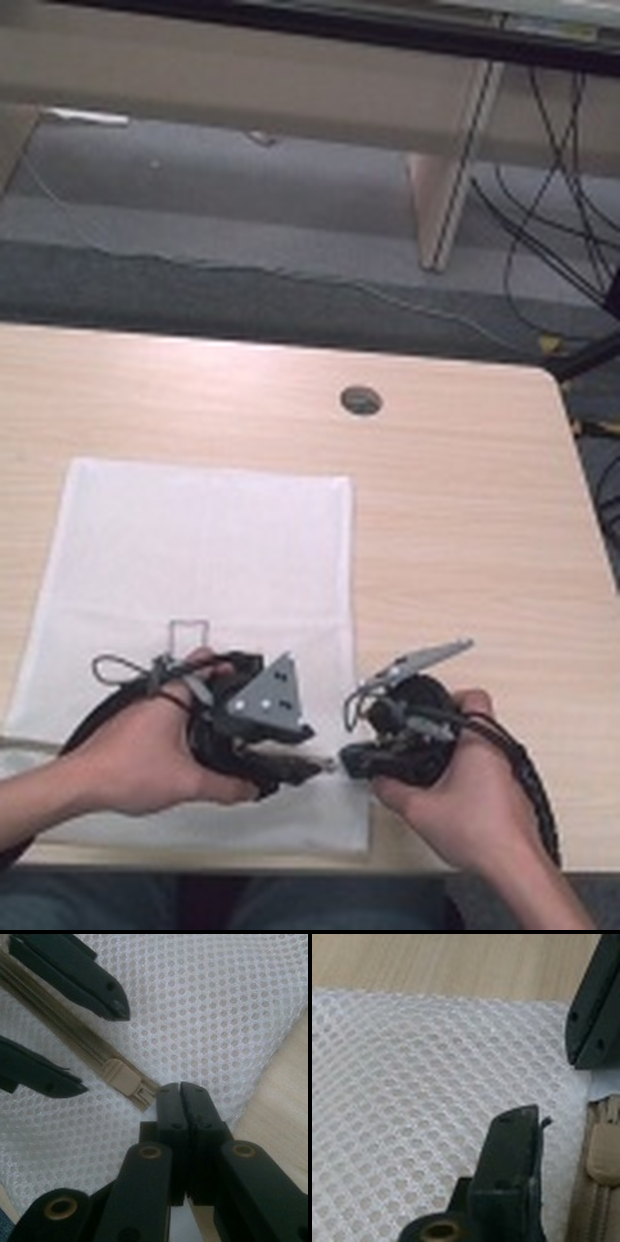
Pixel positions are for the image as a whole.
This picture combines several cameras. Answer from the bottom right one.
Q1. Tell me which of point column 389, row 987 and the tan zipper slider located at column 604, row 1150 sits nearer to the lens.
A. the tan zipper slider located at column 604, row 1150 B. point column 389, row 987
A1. A.

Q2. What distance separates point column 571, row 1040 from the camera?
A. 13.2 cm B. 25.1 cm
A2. A.

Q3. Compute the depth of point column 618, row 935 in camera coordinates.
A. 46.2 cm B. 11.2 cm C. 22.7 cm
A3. B.

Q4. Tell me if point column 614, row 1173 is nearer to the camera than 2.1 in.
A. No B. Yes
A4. A.

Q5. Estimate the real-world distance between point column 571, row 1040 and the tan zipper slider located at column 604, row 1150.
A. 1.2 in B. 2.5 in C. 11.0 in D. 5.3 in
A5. A.

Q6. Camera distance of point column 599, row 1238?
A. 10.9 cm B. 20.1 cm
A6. A.

